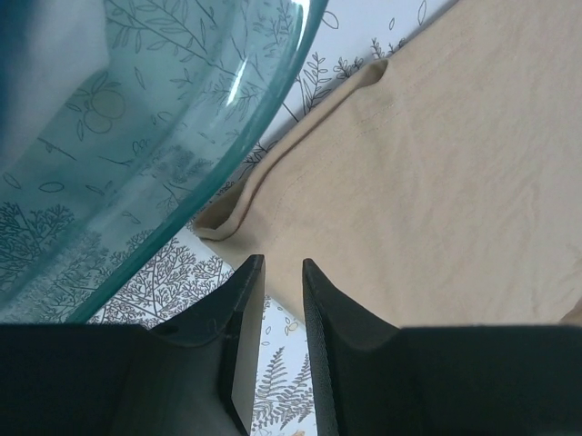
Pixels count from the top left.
Would the gripper still be short of the tan cloth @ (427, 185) after advancing 4 cm in the direction it points?

yes

Within 5 cm, is the end effector aimed at the tan cloth?

no

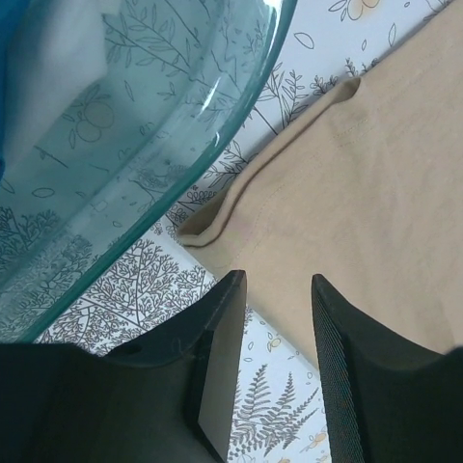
Would the gripper still be short of the tan cloth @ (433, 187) after advancing 4.5 cm in the direction it points?

yes

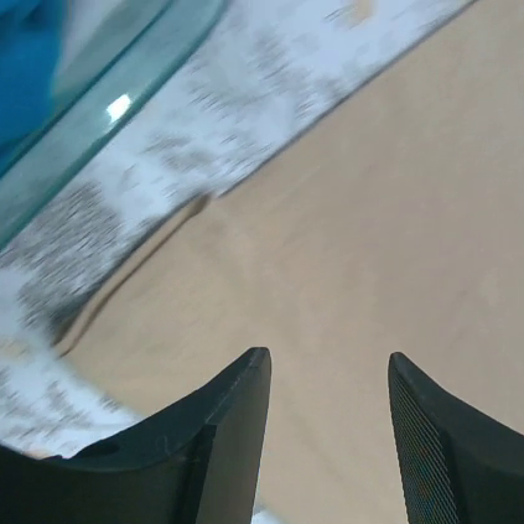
Would the gripper still be short of the tan cloth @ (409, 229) after advancing 8.1 cm in the direction it points?

yes

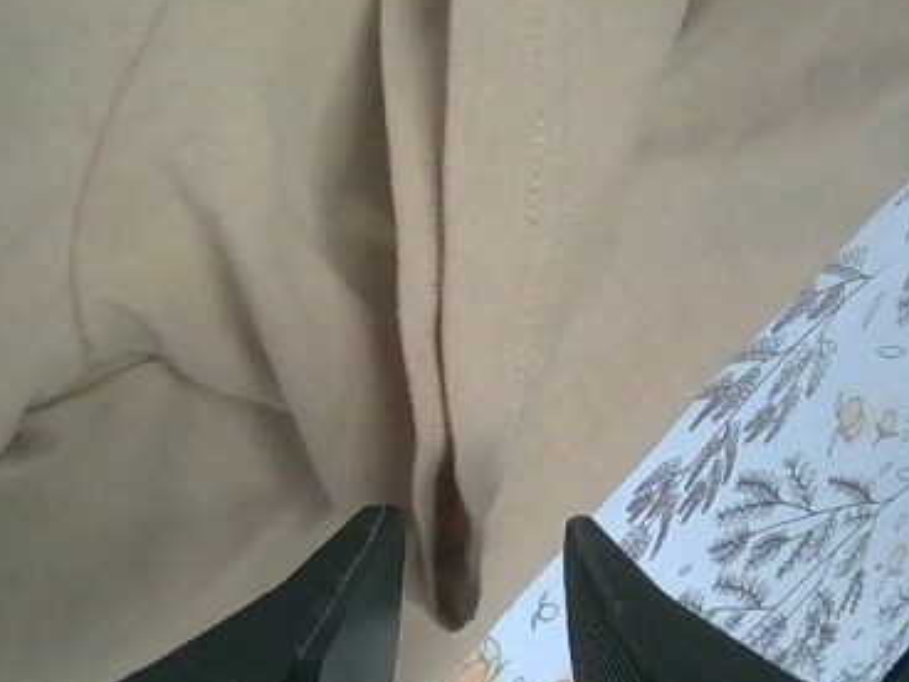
Would the gripper still be short of the tan cloth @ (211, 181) after advancing 7 cm in the direction it points?

no

